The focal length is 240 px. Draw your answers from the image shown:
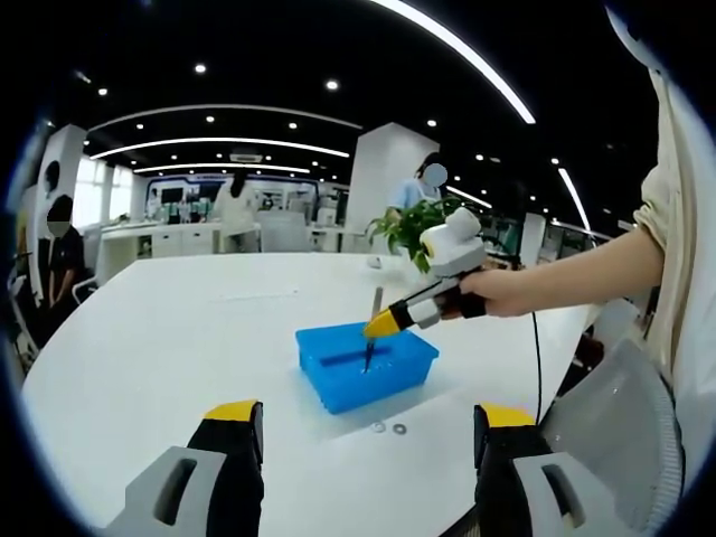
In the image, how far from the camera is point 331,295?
62.9 cm

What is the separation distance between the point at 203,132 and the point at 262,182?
1.80 m

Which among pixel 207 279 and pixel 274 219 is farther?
pixel 274 219

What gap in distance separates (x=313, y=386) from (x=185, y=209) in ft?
18.44

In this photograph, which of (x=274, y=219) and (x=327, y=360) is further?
(x=274, y=219)

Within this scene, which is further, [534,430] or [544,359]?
[544,359]

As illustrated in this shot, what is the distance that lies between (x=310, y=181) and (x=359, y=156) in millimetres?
1591

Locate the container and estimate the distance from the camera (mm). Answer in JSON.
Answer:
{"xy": [336, 382], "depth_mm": 229}

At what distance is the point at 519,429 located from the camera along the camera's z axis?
70 millimetres

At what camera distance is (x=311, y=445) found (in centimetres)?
19.6

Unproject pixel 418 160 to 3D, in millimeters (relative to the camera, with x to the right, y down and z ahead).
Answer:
(690, -1899, 3015)

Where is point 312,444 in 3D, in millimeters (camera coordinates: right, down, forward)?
(-59, 155, 198)

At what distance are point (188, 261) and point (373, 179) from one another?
2.87m

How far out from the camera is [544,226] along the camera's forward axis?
163.65 inches

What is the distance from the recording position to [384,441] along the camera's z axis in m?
0.22

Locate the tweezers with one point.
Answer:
(378, 299)

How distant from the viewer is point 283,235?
66.33 inches

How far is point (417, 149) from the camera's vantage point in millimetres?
2961

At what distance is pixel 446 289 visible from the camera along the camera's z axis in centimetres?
26.5
